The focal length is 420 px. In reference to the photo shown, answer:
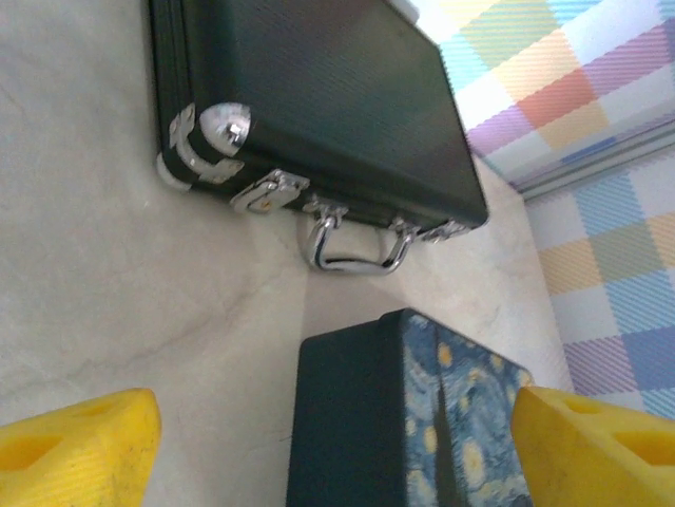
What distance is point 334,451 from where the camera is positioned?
20.0cm

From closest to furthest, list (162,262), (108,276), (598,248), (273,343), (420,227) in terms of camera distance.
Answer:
(108,276) → (162,262) → (273,343) → (420,227) → (598,248)

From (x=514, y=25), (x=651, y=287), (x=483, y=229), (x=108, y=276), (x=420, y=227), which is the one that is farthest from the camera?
(x=651, y=287)

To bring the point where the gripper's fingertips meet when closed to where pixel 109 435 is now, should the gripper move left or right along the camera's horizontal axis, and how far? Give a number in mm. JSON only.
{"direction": "left", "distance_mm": 41}

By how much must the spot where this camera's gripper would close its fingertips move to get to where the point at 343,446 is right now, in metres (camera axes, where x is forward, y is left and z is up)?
(0.105, -0.005, -0.057)

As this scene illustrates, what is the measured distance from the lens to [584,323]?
70.6 centimetres

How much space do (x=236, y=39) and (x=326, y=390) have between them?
0.178 meters

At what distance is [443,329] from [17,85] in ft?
0.765

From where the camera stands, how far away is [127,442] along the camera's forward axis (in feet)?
0.263

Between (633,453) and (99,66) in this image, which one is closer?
(633,453)

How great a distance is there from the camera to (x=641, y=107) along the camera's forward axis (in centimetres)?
62.4

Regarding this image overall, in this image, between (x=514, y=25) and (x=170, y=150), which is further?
(x=514, y=25)

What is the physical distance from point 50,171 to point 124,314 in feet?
0.225

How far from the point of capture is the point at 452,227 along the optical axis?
1.192ft

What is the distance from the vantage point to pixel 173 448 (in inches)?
6.99

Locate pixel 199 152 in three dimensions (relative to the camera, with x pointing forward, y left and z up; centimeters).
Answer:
(18.5, 5.9, 4.6)

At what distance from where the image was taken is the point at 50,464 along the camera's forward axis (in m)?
0.061

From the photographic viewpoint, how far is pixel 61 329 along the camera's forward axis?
161 millimetres

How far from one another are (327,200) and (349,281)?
76mm

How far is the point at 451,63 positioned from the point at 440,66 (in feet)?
0.366

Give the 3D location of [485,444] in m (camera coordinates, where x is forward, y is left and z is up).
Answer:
(0.222, -0.083, -0.102)

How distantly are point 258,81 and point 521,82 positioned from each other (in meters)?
0.484

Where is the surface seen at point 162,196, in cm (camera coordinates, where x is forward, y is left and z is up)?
(21.2, 8.7, 3.0)

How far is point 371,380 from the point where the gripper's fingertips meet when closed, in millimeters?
110

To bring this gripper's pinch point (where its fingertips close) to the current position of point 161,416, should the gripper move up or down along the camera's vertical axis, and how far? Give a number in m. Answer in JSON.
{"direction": "down", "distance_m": 0.035}

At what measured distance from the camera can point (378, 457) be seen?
0.182 m
